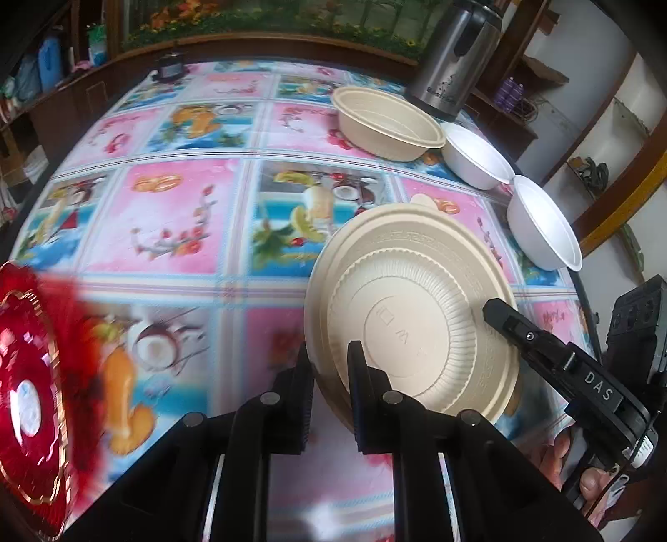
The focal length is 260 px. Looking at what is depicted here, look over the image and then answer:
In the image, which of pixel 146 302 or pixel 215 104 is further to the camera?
pixel 215 104

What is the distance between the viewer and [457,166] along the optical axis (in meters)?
0.28

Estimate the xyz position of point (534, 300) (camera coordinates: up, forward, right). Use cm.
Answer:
(-2.1, 22.7, 23.6)

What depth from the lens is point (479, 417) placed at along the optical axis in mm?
64

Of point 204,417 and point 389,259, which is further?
point 389,259

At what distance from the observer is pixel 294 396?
81 millimetres

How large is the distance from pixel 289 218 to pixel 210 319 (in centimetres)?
9.8

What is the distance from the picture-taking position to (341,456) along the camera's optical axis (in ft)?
0.41

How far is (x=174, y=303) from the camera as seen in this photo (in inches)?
5.68

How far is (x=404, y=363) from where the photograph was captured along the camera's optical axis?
15.8 cm

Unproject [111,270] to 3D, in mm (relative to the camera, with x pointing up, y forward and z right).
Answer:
(9, 141, -163)

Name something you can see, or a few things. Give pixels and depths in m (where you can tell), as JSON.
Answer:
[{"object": "blurred red plate", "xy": [29, 400]}, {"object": "steel flask", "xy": [452, 58]}, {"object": "counter", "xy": [175, 217], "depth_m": 0.173}, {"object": "beige bowl", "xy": [387, 124]}]

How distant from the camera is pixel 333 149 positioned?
254 mm

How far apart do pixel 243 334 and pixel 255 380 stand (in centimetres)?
2.8

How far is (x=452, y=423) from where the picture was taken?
2.68 inches

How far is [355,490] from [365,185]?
0.814 feet

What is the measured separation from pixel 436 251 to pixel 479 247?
0.03m

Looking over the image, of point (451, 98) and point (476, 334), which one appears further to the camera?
point (451, 98)
